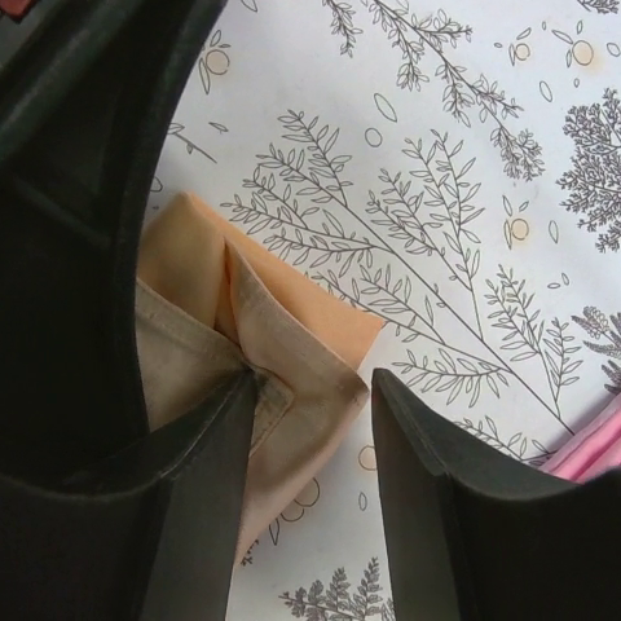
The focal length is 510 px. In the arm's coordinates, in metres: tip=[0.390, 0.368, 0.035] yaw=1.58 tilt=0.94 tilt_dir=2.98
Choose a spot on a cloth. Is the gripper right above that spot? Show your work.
Cloth: at (225, 309)
Spot straight below the gripper: (311, 381)
Gap right in the image: about -0.025 m
Gap up in the image: about 0.020 m
Image right, in the arm's axes = (cos(yaw), sin(yaw)) = (cos(1.58), sin(1.58)) = (-0.009, 1.000)
Image up, in the arm's axes = (-sin(yaw), cos(yaw)) = (-1.000, -0.009)
Move = gap right * image right + gap up * image up = -0.025 * (-0.009, 1.000) + 0.020 * (-1.000, -0.009) = (-0.020, -0.025) m
New position = tip + move = (0.390, 0.368) + (-0.020, -0.025) = (0.370, 0.343) m
Length of the move = sqrt((-0.020)^2 + (-0.025)^2) = 0.032 m
Lined up (within 0.02 m)? 0.032 >= 0.02, so no
